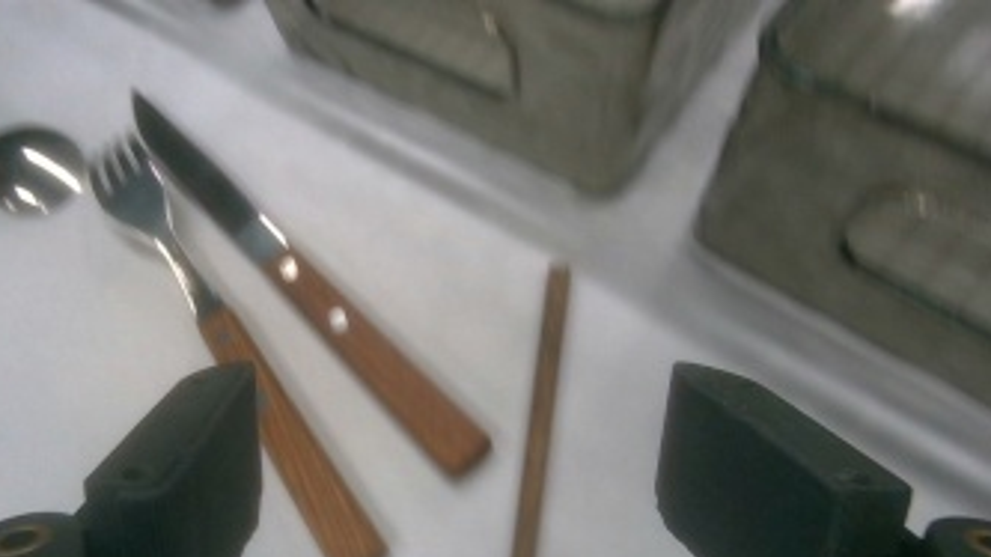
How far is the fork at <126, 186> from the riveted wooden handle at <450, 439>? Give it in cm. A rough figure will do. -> Around 15 centimetres.
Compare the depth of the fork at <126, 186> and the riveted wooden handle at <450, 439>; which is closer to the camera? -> The riveted wooden handle.
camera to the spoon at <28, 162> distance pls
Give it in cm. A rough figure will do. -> Around 27 centimetres.
